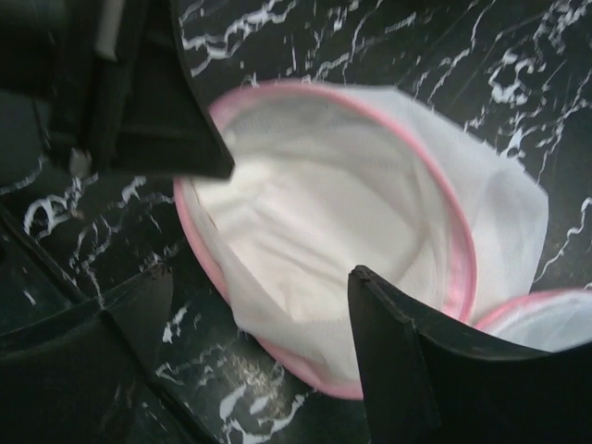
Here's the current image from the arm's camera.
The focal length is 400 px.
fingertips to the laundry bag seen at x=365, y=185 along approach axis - 79 mm.
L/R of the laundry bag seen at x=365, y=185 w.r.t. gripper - Right.
